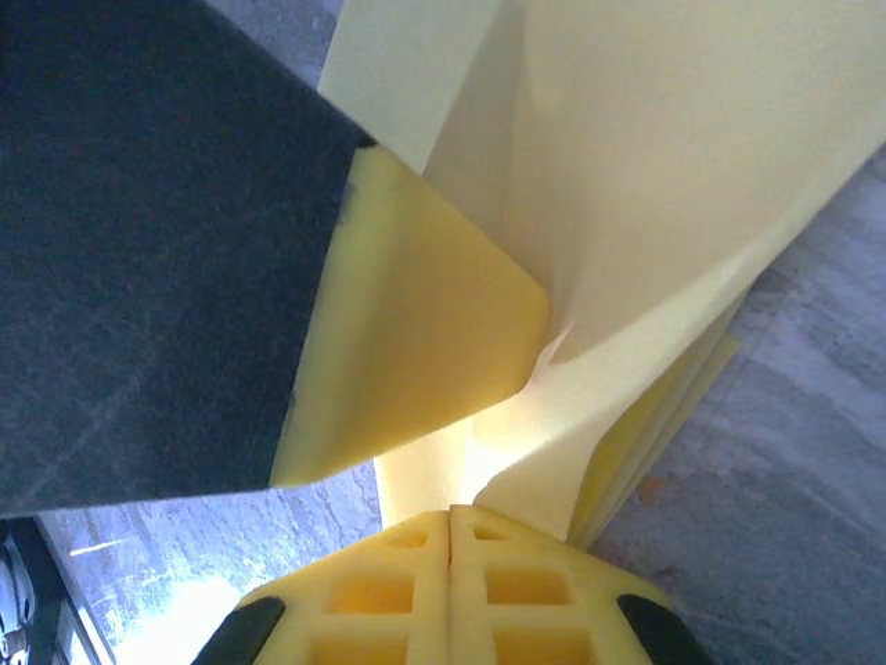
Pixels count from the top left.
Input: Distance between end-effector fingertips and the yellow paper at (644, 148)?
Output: ~69 mm
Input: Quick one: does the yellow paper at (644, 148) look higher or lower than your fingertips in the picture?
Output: higher
